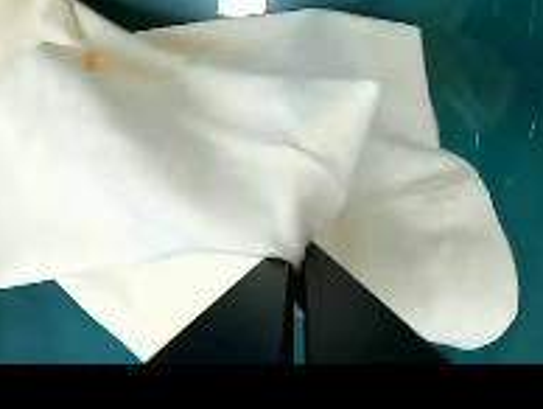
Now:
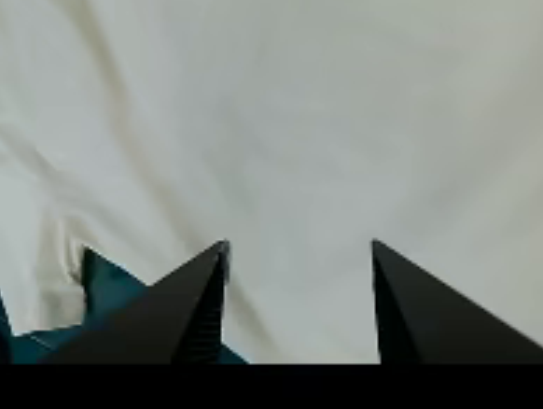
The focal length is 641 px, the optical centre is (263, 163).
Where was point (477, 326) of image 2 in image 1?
on the gripper
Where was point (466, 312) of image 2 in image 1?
on the gripper
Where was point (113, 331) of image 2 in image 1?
on the gripper
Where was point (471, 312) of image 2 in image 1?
on the gripper
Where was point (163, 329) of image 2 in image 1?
on the gripper
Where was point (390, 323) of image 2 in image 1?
on the gripper
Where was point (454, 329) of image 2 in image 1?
on the gripper
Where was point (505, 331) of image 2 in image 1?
on the gripper
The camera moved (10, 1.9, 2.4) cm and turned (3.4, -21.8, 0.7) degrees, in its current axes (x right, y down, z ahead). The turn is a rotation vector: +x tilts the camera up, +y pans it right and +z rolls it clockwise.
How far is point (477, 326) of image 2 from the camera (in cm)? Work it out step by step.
Same point in image 1: it moves with the camera, so can't triangulate
Depth ≈ 11.4 cm
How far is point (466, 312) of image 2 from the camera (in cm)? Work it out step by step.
Same point in image 1: it moves with the camera, so can't triangulate
Depth ≈ 12.0 cm
